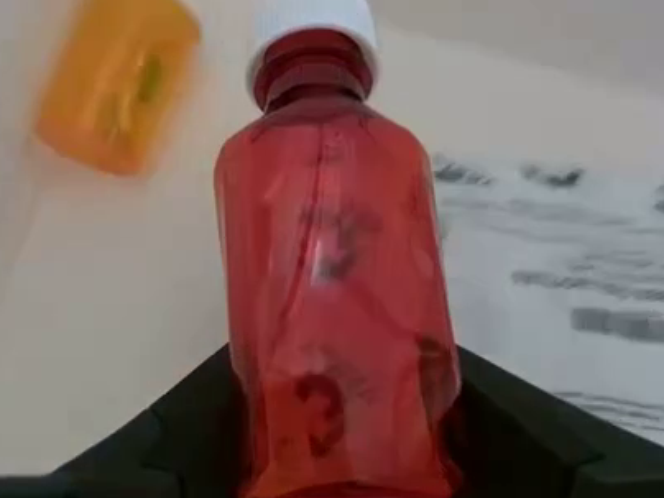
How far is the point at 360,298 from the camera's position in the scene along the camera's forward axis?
0.074 meters

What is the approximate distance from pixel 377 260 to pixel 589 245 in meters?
0.137

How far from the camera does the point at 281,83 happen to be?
0.310ft

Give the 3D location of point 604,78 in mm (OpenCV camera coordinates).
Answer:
(111, -70, 231)

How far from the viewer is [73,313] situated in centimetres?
18.5

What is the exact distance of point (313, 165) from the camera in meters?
0.079

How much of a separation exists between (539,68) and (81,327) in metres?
0.208

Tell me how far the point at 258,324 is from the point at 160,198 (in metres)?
0.140

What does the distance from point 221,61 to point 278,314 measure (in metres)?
0.174

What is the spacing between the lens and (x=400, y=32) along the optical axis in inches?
8.95

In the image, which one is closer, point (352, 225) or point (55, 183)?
point (352, 225)

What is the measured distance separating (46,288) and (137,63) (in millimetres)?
92

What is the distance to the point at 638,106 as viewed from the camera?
0.228 m

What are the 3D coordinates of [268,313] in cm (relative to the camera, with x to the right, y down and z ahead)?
(-0.9, 0.9, 7.4)

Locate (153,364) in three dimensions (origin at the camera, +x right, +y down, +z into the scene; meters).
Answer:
(-0.064, 0.041, 0.183)

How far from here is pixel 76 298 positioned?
18.7 cm

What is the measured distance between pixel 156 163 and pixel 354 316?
15.5 cm

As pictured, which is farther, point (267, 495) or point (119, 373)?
point (119, 373)

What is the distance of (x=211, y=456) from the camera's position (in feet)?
0.223

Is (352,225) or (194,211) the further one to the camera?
(194,211)

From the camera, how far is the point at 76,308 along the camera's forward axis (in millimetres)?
186
